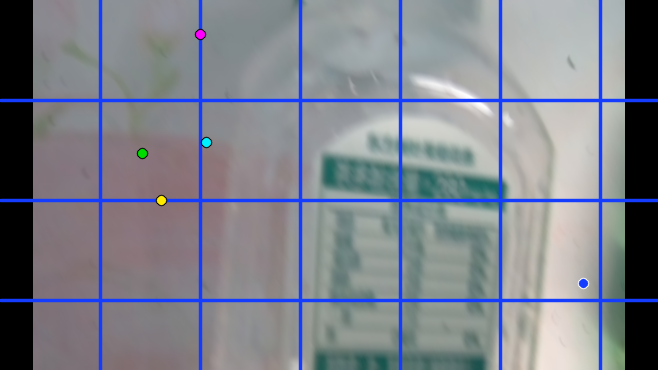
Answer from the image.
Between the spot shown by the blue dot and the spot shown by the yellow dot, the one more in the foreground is the spot shown by the yellow dot.
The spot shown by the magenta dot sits 113mm from the camera.
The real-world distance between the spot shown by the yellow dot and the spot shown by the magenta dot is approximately 43mm.
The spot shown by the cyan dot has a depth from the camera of 111mm.
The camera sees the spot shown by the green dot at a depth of 108mm.
